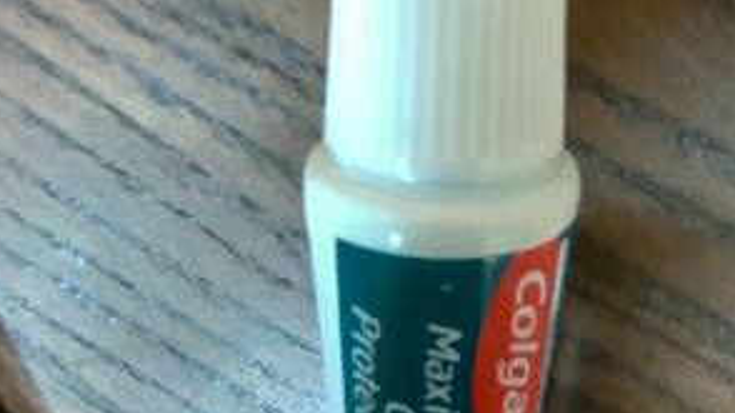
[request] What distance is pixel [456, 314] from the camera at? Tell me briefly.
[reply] Depth: 61 mm.
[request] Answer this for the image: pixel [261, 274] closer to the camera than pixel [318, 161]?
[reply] No
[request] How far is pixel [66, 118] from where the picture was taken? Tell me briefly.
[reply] 83 mm from the camera.
